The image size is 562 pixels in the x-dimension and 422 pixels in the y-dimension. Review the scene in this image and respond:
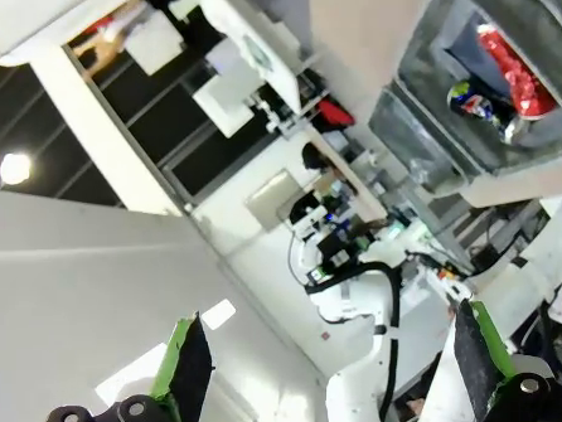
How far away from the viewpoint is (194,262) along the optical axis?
16.924 ft

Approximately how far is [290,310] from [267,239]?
0.974 metres

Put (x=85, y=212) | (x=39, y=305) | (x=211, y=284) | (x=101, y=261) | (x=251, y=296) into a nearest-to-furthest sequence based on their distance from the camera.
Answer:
(x=39, y=305)
(x=101, y=261)
(x=85, y=212)
(x=211, y=284)
(x=251, y=296)

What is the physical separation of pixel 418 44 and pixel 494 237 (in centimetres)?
207.2

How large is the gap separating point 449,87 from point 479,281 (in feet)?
6.229

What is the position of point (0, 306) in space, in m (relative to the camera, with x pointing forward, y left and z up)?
(1.940, 1.382, -0.471)

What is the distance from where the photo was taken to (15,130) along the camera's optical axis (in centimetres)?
511.9

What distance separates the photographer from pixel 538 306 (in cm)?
84.1

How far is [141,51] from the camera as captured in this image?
19.756ft

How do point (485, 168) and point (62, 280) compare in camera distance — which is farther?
point (62, 280)

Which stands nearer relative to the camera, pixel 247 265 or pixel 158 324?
pixel 158 324

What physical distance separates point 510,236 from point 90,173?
5.065 metres

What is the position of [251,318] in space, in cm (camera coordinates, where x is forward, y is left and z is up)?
(527.2, 35.4, -124.4)

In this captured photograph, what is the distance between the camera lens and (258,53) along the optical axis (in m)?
2.086

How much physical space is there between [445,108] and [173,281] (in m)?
3.881

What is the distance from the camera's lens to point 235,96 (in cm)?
583.3

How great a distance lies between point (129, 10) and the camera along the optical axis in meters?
4.345

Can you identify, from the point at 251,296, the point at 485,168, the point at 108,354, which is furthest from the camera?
the point at 251,296

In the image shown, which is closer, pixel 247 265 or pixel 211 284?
pixel 211 284

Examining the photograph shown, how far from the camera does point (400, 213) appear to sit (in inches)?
94.57

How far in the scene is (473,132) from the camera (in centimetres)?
62.7

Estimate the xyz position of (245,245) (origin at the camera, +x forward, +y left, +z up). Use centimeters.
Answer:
(609.9, 47.9, -45.1)

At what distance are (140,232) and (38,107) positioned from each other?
2360mm
